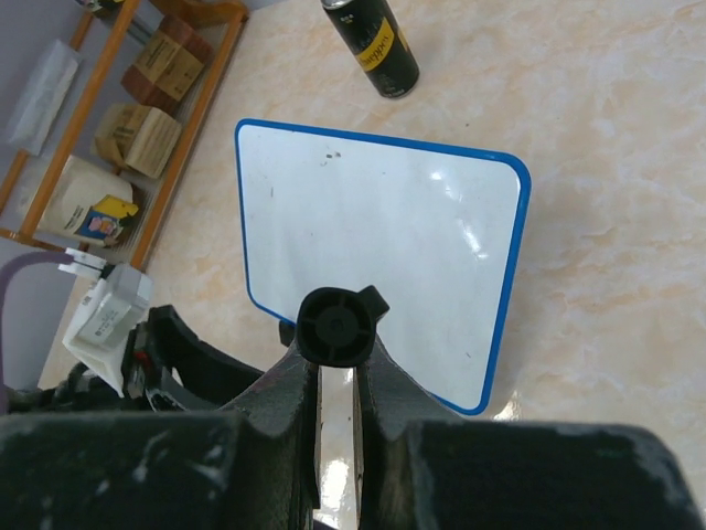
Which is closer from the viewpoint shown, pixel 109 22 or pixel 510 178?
pixel 510 178

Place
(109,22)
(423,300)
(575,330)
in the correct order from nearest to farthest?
(423,300)
(575,330)
(109,22)

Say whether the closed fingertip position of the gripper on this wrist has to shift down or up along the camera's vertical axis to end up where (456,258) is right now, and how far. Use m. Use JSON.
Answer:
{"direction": "up", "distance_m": 0.027}

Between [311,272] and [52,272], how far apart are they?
2.045 feet

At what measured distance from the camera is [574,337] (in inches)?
14.02

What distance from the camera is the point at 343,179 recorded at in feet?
1.163

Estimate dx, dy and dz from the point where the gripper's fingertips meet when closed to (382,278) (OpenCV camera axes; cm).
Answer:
(2.6, -1.2, 18.7)

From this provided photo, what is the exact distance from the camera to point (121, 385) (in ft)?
0.874

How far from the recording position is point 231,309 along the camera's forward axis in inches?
21.90

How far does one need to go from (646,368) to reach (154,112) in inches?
27.91

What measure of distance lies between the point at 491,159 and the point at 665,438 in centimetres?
23.9

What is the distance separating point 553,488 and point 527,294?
0.379m

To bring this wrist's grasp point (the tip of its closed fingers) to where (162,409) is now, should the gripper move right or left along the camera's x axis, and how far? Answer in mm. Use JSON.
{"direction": "left", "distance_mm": 116}

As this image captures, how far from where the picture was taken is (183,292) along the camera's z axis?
61.3 centimetres

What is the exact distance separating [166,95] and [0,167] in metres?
0.294

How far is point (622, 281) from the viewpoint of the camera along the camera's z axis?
351 millimetres

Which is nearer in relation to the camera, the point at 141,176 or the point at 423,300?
the point at 423,300

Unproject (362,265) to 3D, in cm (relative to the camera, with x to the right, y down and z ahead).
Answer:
(0.8, -0.3, 35.0)

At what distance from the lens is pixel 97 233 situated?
0.656 m

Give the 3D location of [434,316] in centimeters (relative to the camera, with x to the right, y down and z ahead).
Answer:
(5.9, 3.5, 31.7)

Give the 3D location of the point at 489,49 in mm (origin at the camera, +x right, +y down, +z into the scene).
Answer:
(153, -247, 481)

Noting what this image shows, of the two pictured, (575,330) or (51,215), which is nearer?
(575,330)

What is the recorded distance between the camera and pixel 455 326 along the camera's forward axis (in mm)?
311

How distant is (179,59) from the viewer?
2.267ft

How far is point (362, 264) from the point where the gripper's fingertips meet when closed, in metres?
0.203

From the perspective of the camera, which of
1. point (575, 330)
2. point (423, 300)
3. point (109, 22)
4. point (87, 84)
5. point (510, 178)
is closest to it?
point (510, 178)

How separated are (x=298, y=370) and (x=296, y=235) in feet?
1.057
